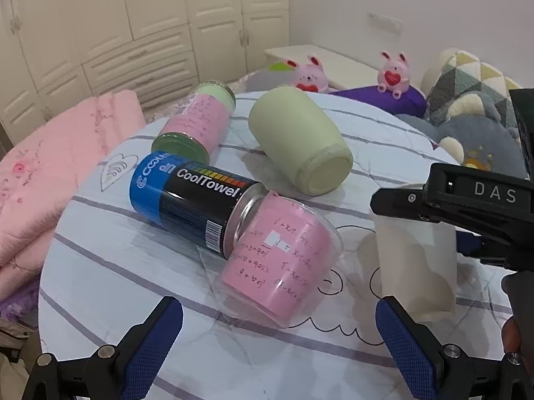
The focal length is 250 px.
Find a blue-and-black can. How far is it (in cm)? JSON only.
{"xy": [200, 202], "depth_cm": 17.0}
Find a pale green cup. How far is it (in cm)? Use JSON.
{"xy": [297, 136], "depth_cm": 21.1}
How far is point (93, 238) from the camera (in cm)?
21.9
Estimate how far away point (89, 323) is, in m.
0.165
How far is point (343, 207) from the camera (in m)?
0.234
